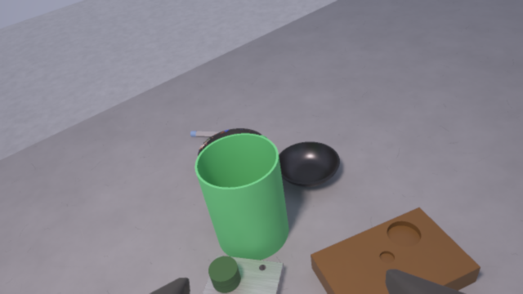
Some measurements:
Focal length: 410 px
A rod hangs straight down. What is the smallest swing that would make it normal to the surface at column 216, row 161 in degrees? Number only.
90
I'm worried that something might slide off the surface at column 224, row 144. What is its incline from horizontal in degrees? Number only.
90
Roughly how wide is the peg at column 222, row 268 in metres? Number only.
0.03
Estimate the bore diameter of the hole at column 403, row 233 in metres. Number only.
0.04
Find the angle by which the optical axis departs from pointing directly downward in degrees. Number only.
52
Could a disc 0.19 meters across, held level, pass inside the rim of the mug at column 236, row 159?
Nope
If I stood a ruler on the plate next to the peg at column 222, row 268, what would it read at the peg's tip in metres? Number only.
0.02
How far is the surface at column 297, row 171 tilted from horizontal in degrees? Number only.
0
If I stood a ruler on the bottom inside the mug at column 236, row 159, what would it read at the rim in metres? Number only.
0.11
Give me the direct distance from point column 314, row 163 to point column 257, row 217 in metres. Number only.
0.18
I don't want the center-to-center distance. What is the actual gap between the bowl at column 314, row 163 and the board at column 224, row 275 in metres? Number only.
0.11
